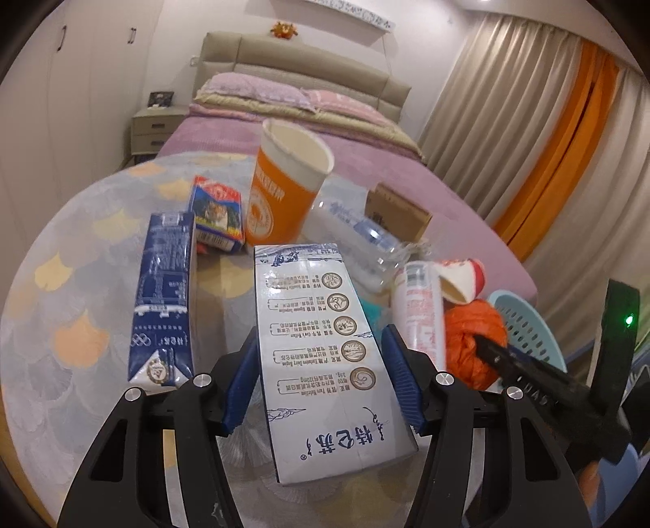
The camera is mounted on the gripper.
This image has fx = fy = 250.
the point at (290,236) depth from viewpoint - 8.5 inches
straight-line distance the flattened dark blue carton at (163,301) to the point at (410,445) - 5.5 inches
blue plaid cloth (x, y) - no blue plaid cloth in this image
